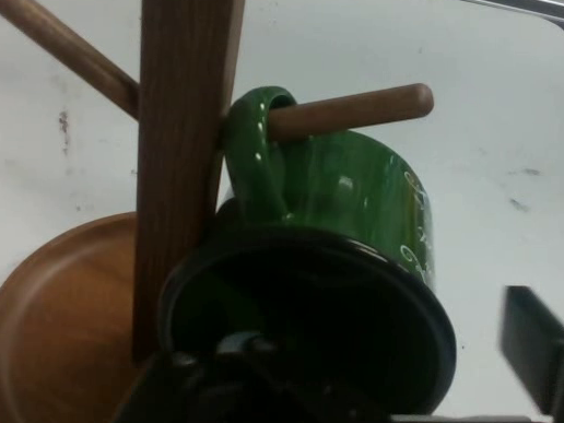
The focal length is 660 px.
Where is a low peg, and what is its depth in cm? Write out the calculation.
Location: (347, 112)
Edges: (268, 127), (433, 98)
Size in pixels = √((433 − 268)² + (127 − 98)²) = 168 px
Actual size ≈ 4.8 cm
Depth = focal length × actual size / size in pixels = 660 × 4.8 / 168 = 18.9 cm
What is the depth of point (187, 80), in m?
0.176
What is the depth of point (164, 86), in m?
0.178
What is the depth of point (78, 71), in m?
0.193
